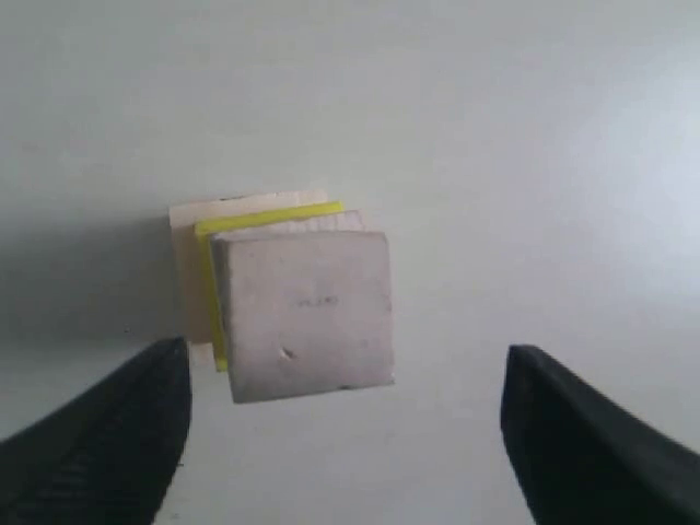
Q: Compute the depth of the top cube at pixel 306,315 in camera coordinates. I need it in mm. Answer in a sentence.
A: The distance from the camera to the top cube at pixel 306,315 is 128 mm.
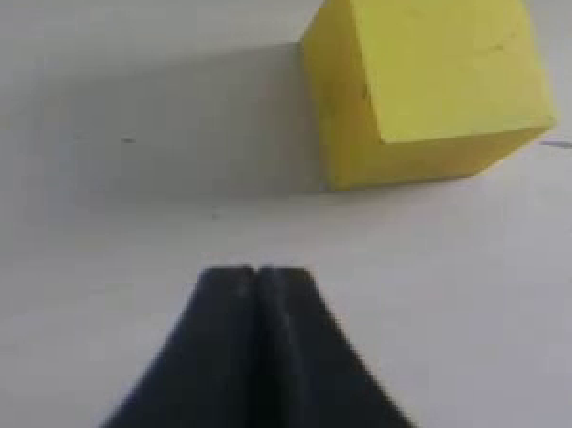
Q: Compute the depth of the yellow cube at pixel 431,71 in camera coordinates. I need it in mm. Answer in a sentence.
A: The distance from the camera to the yellow cube at pixel 431,71 is 291 mm.
